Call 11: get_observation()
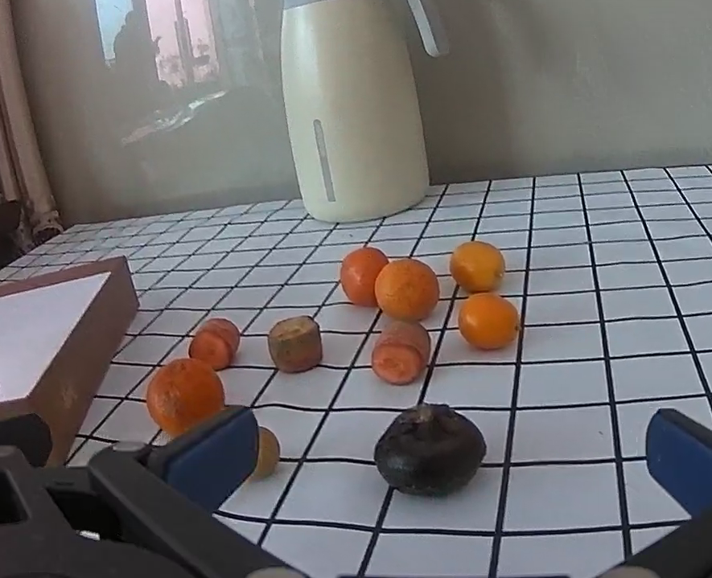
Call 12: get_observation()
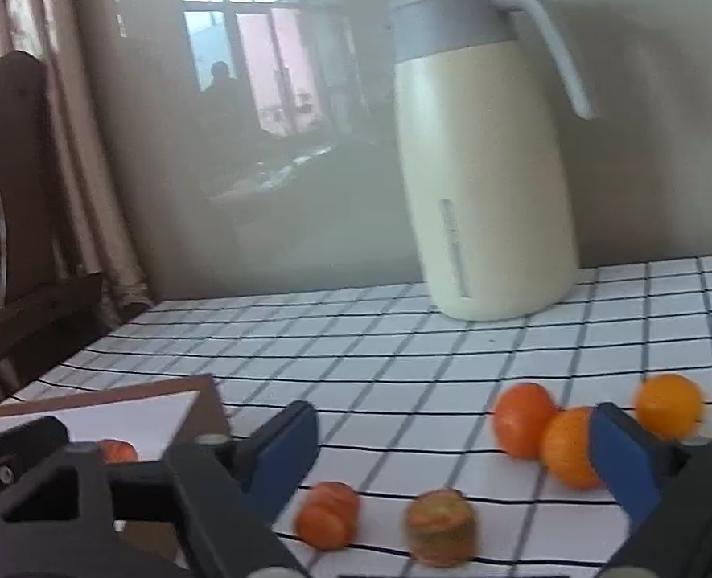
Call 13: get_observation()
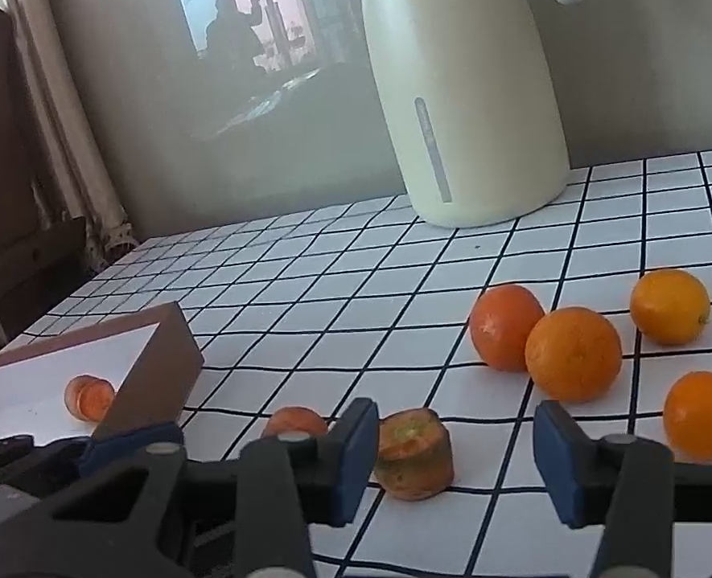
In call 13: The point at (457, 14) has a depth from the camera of 38.0 centimeters.
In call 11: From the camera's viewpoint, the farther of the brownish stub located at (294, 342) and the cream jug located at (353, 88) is the cream jug.
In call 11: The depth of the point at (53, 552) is 6.0 centimeters.
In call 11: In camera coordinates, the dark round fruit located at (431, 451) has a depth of 23.1 centimeters.
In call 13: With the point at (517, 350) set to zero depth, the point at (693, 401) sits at -8.1 centimeters.
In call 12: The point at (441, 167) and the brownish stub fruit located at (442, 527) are 28.9 centimeters apart.
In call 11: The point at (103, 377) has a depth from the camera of 39.0 centimeters.
